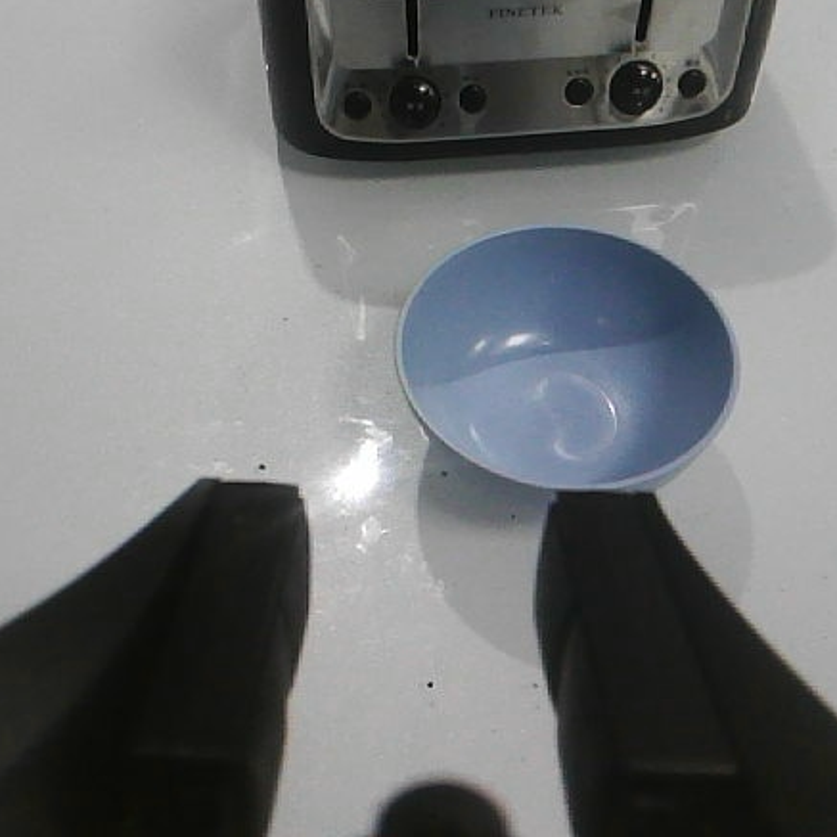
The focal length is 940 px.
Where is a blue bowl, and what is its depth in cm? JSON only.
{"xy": [564, 357], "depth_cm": 42.9}
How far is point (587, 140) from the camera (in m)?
0.51
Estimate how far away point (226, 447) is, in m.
0.41
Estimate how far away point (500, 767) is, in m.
0.33
